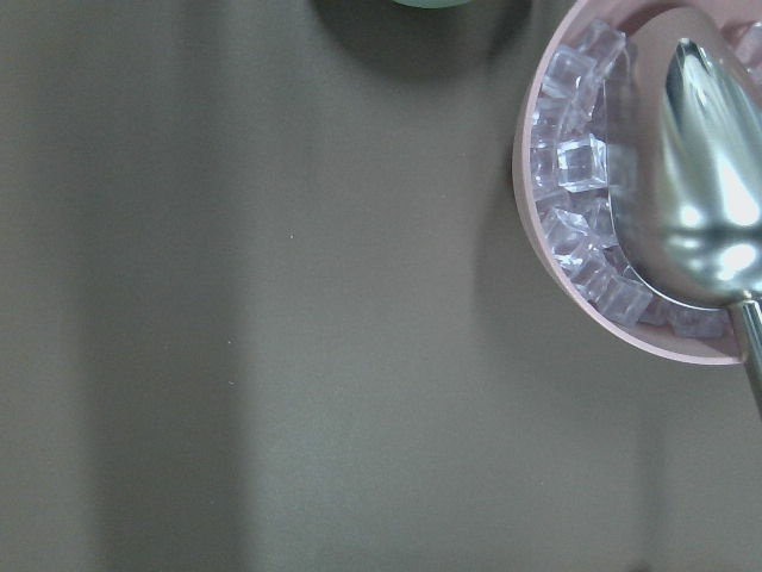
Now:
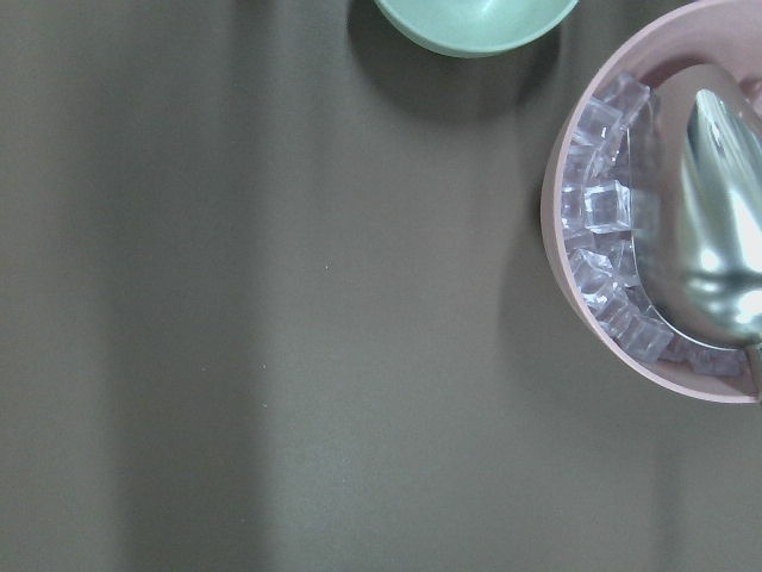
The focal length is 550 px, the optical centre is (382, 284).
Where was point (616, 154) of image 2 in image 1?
[592, 108]
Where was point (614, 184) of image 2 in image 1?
[589, 138]
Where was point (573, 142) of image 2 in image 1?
[545, 93]
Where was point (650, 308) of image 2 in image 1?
[628, 268]
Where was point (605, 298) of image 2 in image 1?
[581, 260]
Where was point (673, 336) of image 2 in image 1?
[652, 298]
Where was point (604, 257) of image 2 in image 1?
[579, 217]
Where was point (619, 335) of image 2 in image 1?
[597, 298]
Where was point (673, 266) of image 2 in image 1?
[651, 223]
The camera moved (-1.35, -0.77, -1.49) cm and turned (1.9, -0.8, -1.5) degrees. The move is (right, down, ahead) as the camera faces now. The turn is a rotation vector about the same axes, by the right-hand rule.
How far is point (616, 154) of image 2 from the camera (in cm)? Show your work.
Same point in image 1: (592, 108)
Lens distortion: small
Corrected for the turn = (592, 108) rotated by (-1.9, 0.8, 1.5) degrees = (603, 133)
Disparity in y = 133 - 154 = -21 px
Pixels from centre = 133 - 284 = -151 px
Depth = (focal length × move down - pixels from centre × move ahead) / disparity = (550 × (-0.77) - (-151) × (-1.49)) / (-21) = (-423.5 - 224.99) / (-21) = -648.49 / (-21) = 30.9 cm
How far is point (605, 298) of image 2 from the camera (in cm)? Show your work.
Same point in image 1: (581, 260)
Lens distortion: small
Corrected for the turn = (581, 260) rotated by (-1.9, 0.8, 1.5) degrees = (590, 284)
Disparity in x = 590 - 605 = -15 px
Pixels from centre = 590 - 382 = 208 px
Depth = (focal length × move right - pixels from centre × move ahead) / disparity = (550 × (-1.35) - 208 × (-1.49)) / (-15) = (-742.5 - (-309.92)) / (-15) = -432.58 / (-15) = 28.8 cm
